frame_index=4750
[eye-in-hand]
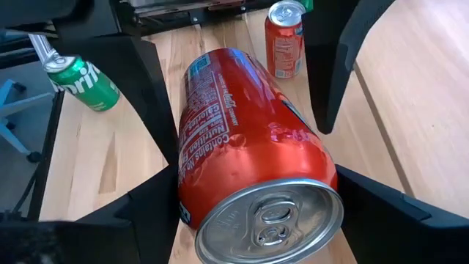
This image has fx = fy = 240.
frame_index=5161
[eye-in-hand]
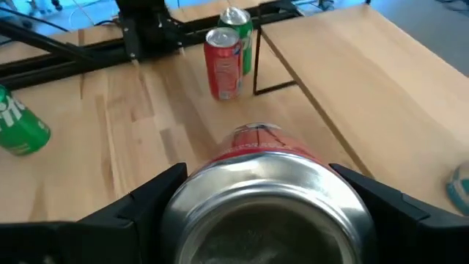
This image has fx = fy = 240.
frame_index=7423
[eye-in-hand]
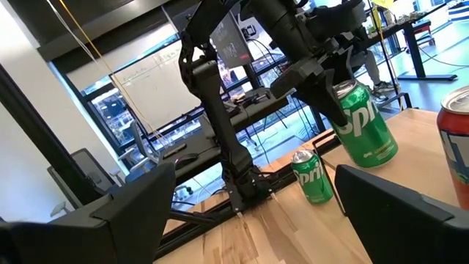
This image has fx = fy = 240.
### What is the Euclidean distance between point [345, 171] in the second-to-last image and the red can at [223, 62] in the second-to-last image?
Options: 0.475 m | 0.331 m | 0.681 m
0.331 m

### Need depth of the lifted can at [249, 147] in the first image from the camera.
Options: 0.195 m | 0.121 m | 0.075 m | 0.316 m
0.075 m

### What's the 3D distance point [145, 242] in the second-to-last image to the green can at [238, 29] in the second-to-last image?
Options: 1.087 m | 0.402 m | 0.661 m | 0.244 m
0.402 m

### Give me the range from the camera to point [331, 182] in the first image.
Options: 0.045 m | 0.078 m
0.078 m

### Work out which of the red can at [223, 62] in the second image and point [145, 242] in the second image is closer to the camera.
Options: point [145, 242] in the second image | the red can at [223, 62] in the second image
point [145, 242] in the second image

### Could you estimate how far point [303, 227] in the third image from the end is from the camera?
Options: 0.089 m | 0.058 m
0.089 m

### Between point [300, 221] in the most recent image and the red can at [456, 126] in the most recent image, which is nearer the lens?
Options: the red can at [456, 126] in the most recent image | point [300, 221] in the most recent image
the red can at [456, 126] in the most recent image

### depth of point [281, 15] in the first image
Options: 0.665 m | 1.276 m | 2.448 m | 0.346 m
0.346 m

